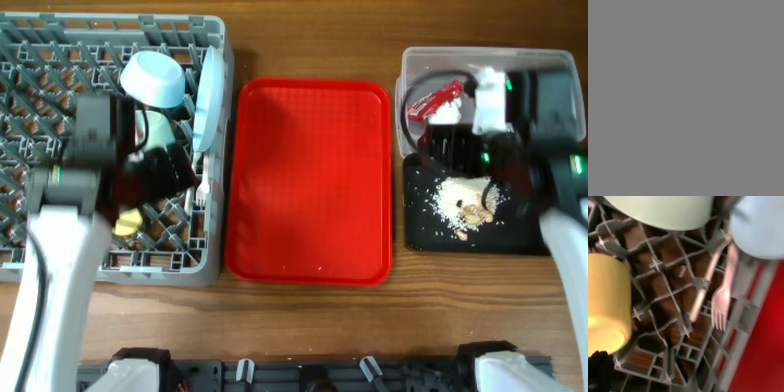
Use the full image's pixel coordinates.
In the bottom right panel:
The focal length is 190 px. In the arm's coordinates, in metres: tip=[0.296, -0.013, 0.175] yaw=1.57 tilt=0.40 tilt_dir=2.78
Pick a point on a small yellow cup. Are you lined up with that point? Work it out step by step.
Small yellow cup: pixel (593, 309)
Where the gripper would land: (683, 307)
Error right in the picture ≈ -0.080 m
Error up in the picture ≈ 0.017 m
Picture right, in the arm's axes = (cos(yaw), sin(yaw)) = (cos(1.57), sin(1.57)) = (0.001, 1.000)
Picture up, in the arm's axes = (-sin(yaw), cos(yaw)) = (-1.000, 0.001)
Move = error right × picture right + error up × picture up = -0.080 × (0.001, 1.000) + 0.017 × (-1.000, 0.001) = (-0.017, -0.080) m
Goal = tip + move = (0.296, -0.013) + (-0.017, -0.080) = (0.279, -0.093) m
Length of the move = √((-0.017)² + (-0.080)²) = 0.082 m
Lined up (within 0.02 m)? 0.082 ≥ 0.02, so no
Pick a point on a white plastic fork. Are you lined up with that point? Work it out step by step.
White plastic fork: pixel (721, 300)
Where the gripper would land: (683, 307)
Error right in the picture ≈ 0.046 m
Error up in the picture ≈ 0.015 m
Picture right, in the arm's axes = (cos(yaw), sin(yaw)) = (cos(1.57), sin(1.57)) = (0.001, 1.000)
Picture up, in the arm's axes = (-sin(yaw), cos(yaw)) = (-1.000, 0.001)
Move = error right × picture right + error up × picture up = 0.046 × (0.001, 1.000) + 0.015 × (-1.000, 0.001) = (-0.015, 0.046) m
Goal = tip + move = (0.296, -0.013) + (-0.015, 0.046) = (0.281, 0.033) m
Length of the move = √((-0.015)² + 0.046²) = 0.048 m
Lined up (within 0.02 m)? 0.048 ≥ 0.02, so no
